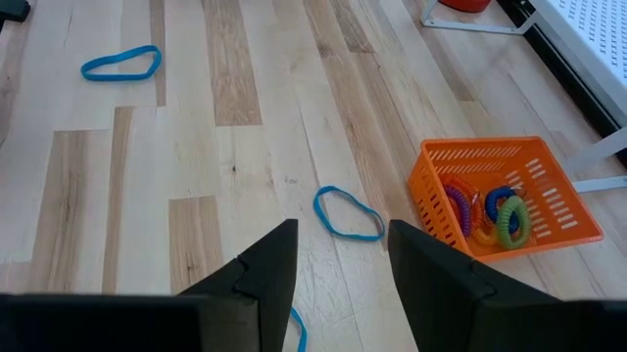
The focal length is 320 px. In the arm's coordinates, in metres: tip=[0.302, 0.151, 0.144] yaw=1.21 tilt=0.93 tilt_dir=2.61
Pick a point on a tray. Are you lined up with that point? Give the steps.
Tray: pixel (505, 199)
Going straight down, the gripper lands at: (281, 310)
Offset right in the picture ≈ 0.226 m
Offset up in the picture ≈ 0.113 m
Picture right, in the arm's axes = (cos(yaw), sin(yaw)) = (cos(1.21), sin(1.21)) = (0.353, 0.936)
Picture up, in the arm's axes = (-sin(yaw), cos(yaw)) = (-0.936, 0.353)
Move = offset right * picture right + offset up * picture up = 0.226 * (0.353, 0.936) + 0.113 * (-0.936, 0.353) = (-0.026, 0.251) m
Goal = tip + move = (0.302, 0.151) + (-0.026, 0.251) = (0.276, 0.402) m
Distance to move = sqrt((-0.026)^2 + 0.251^2) = 0.252 m
Lined up (within 0.02 m)? 0.252 >= 0.02, so no
